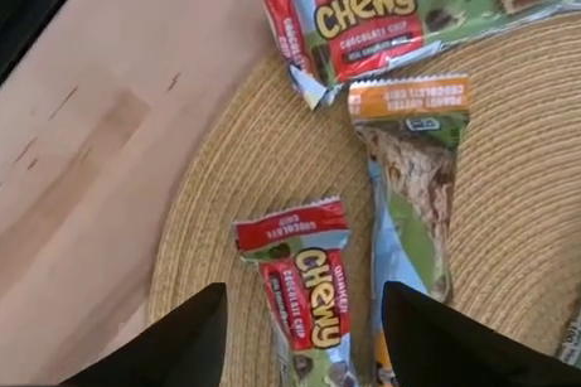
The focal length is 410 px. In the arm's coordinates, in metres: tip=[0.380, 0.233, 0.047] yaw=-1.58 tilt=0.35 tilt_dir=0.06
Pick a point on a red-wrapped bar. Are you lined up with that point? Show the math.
Red-wrapped bar: at (305, 320)
Spot straight below the gripper: (296, 277)
Gap right in the image ≈ 0.003 m
Gap up in the image ≈ -0.015 m
Image right, in the arm's axes = (cos(yaw), sin(yaw)) = (cos(-1.58), sin(-1.58)) = (-0.009, -1.000)
Image up, in the arm's axes = (-sin(yaw), cos(yaw)) = (1.000, -0.009)
Move = gap right × image right + gap up × image up = 0.003 × (-0.009, -1.000) + (-0.015) × (1.000, -0.009) = (-0.015, -0.003) m
New position = tip + move = (0.380, 0.233) + (-0.015, -0.003) = (0.365, 0.230) m
Distance to move = √((-0.015)² + (-0.003)²) = 0.015 m
Lined up (within 0.02 m)? 0.015 < 0.02, so yes
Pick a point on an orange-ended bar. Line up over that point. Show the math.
Orange-ended bar: at (400, 201)
Spot straight below the gripper: (296, 277)
Gap right in the image ≈ 0.036 m
Gap up in the image ≈ 0.027 m
Image right, in the arm's axes = (cos(yaw), sin(yaw)) = (cos(-1.58), sin(-1.58)) = (-0.009, -1.000)
Image up, in the arm's axes = (-sin(yaw), cos(yaw)) = (1.000, -0.009)
Move = gap right × image right + gap up × image up = 0.036 × (-0.009, -1.000) + 0.027 × (1.000, -0.009) = (0.027, -0.036) m
New position = tip + move = (0.380, 0.233) + (0.027, -0.036) = (0.407, 0.197) m
Distance to move = √(0.027² + (-0.036)²) = 0.045 m
Lined up before moving (within 0.02 m)? 0.045 ≥ 0.02, so no
